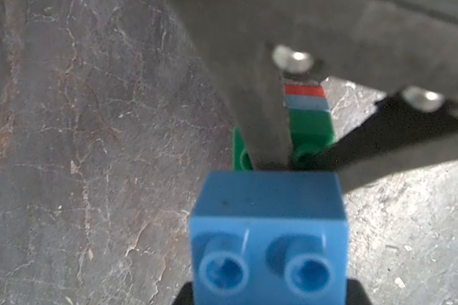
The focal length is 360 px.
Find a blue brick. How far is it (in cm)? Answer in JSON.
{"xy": [267, 220], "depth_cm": 7.2}
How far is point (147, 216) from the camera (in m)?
0.187
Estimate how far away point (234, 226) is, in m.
0.073
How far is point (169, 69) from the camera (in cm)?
16.8
